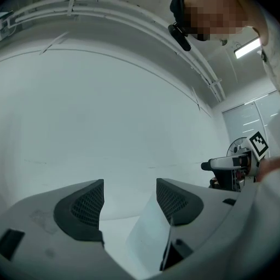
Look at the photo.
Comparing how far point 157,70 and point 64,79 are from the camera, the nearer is point 64,79.
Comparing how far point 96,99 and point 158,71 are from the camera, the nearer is point 96,99.
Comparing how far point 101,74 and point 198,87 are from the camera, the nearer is point 101,74.
